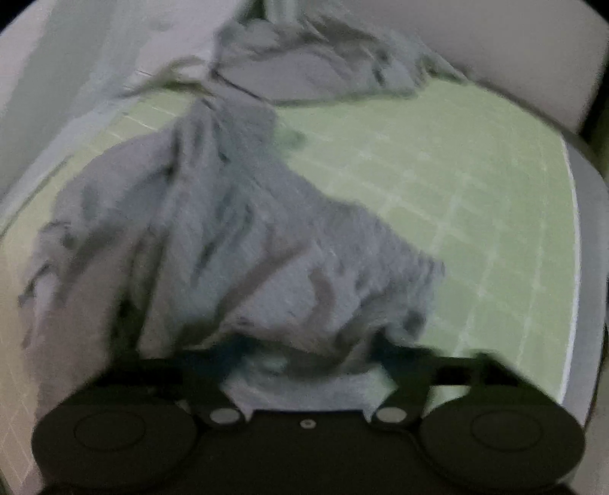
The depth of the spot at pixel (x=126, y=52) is 29.3 cm.
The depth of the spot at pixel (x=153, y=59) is 31.6 cm.
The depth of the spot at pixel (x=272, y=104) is 30.1 cm.
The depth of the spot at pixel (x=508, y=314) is 16.0 cm.
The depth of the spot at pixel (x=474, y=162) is 24.9 cm.
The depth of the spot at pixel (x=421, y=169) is 23.9 cm.
